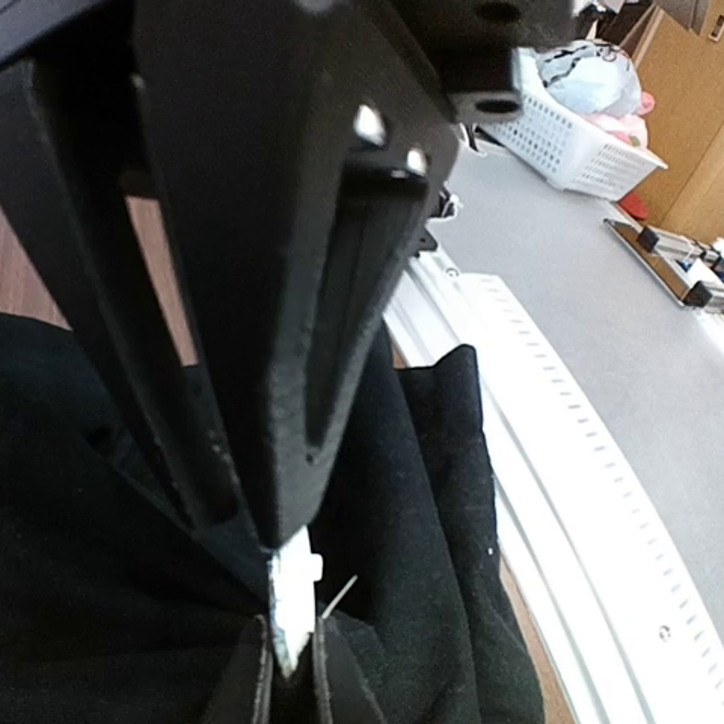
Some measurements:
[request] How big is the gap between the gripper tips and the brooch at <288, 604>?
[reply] The brooch at <288, 604> is located 0.7 inches from the end effector's fingertips.
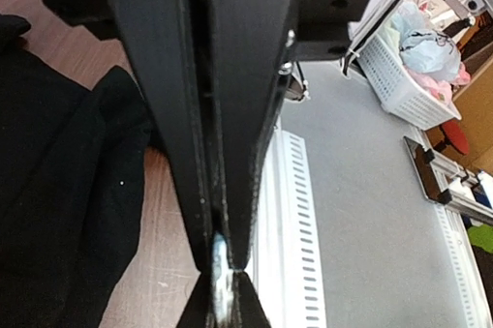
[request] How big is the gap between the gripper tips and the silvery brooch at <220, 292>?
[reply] The silvery brooch at <220, 292> is located 0.9 inches from the end effector's fingertips.
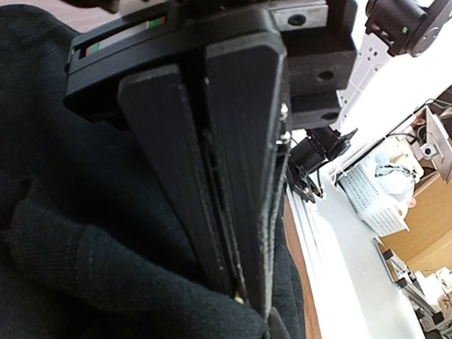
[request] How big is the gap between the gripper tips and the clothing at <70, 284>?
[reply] The clothing at <70, 284> is located 2.5 inches from the end effector's fingertips.
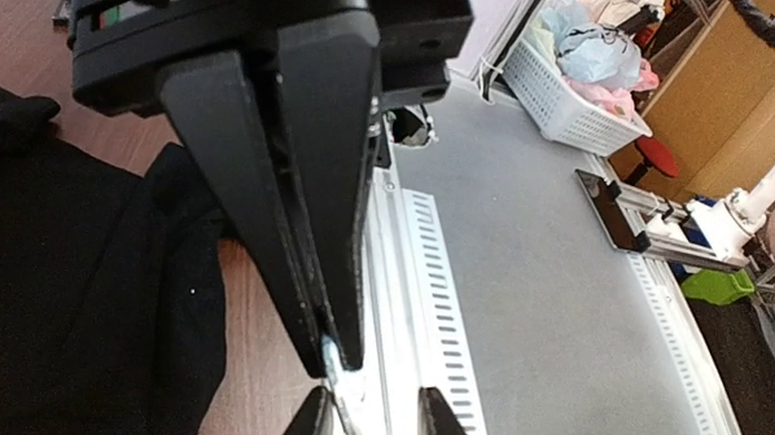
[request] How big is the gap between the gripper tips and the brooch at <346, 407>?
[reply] The brooch at <346, 407> is located 0.3 inches from the end effector's fingertips.
